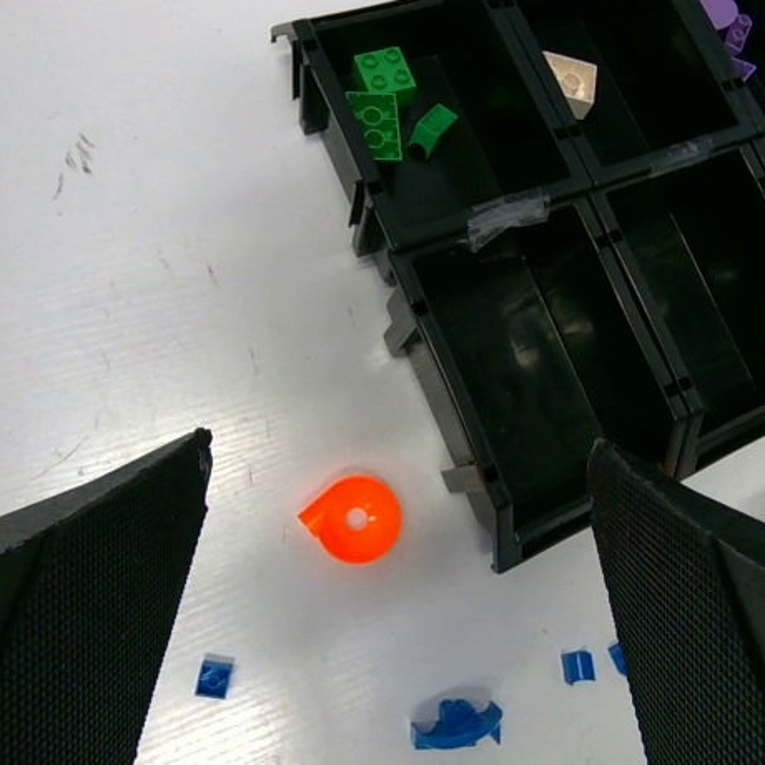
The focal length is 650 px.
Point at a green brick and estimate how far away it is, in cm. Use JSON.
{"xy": [381, 67], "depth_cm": 41.5}
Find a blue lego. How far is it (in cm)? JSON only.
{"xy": [459, 727], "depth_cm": 34.8}
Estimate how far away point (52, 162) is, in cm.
38.1
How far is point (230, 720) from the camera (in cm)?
34.2
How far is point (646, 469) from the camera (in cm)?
12.3
